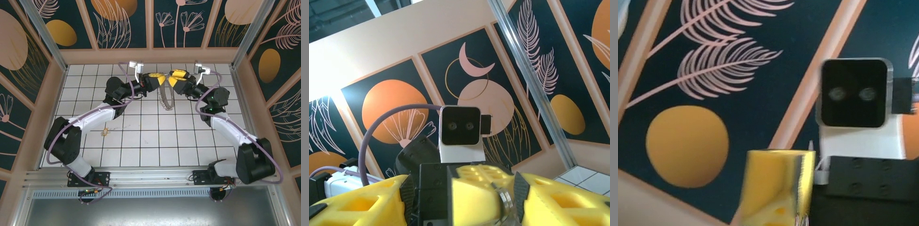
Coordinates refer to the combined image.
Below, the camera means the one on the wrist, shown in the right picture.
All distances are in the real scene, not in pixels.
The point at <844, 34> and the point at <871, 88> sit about 0.473 m from each other.
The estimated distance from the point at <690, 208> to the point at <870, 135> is 0.581 m.
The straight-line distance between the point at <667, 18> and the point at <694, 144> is 0.261 m.
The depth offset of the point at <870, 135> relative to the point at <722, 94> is -0.480 m.
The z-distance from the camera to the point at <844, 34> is 0.632 m.
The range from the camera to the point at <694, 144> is 0.683 m.
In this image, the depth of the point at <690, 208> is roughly 0.687 m.
